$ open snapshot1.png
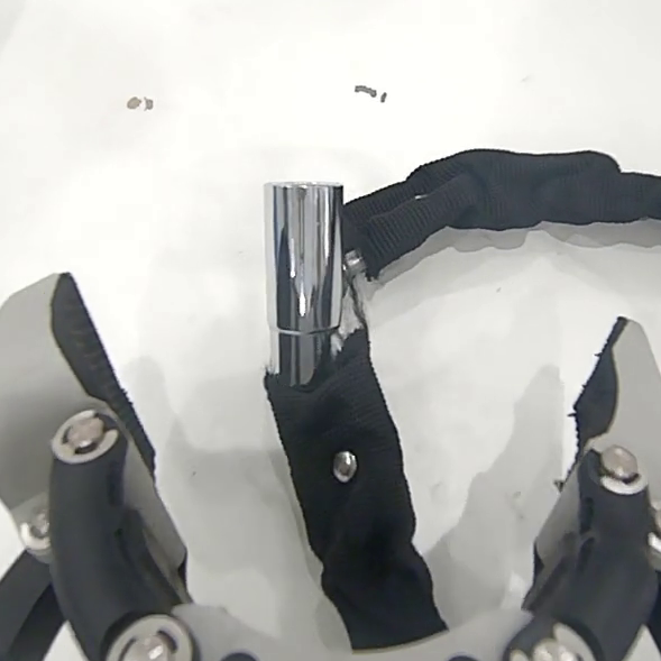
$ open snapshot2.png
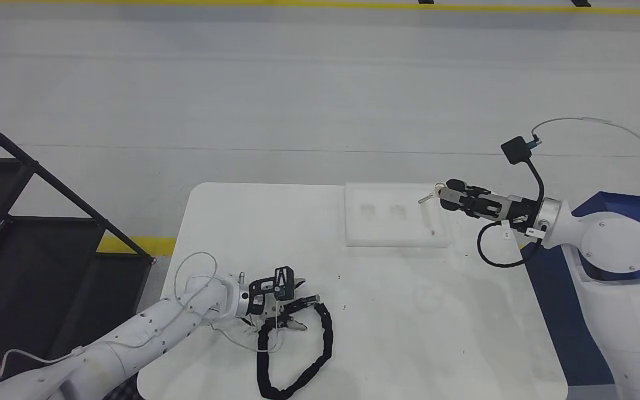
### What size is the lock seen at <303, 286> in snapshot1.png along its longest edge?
4.6 cm

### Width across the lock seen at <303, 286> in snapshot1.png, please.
1.9 cm

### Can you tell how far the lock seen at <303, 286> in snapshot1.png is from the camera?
12.2 cm

